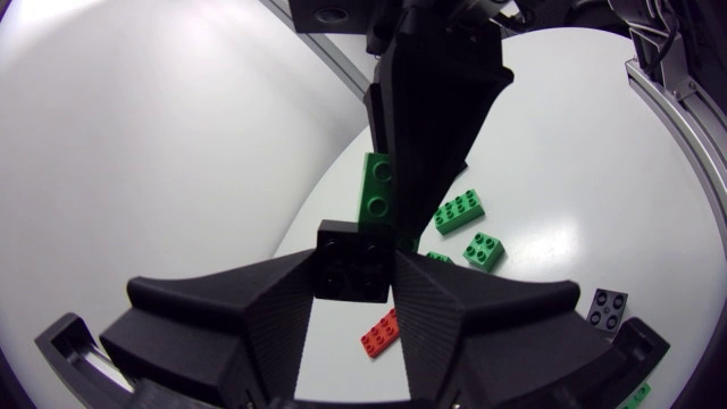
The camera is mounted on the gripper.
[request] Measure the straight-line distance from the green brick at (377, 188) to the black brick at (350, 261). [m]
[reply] About 0.035 m.
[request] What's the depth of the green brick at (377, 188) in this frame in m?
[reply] Close to 0.115 m.
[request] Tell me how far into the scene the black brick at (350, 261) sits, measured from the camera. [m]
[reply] About 0.101 m.
